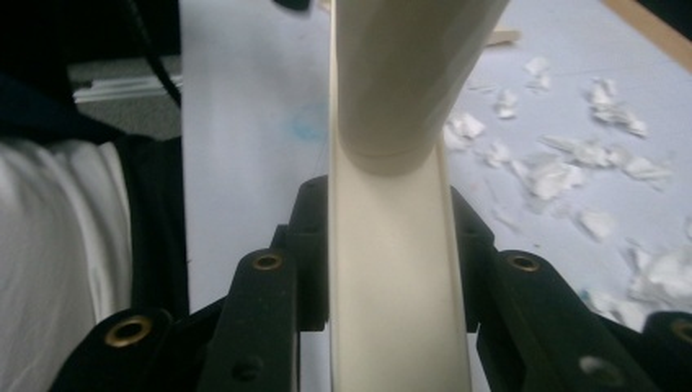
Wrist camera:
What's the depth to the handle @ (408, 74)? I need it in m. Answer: 0.065m or so.
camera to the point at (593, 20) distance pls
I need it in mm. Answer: It's about 412mm away.
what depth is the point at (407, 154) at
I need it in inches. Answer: 3.4in.
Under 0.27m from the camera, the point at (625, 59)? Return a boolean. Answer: False
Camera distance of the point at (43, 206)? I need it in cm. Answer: Around 21.6cm.
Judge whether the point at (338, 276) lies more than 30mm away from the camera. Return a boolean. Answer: True
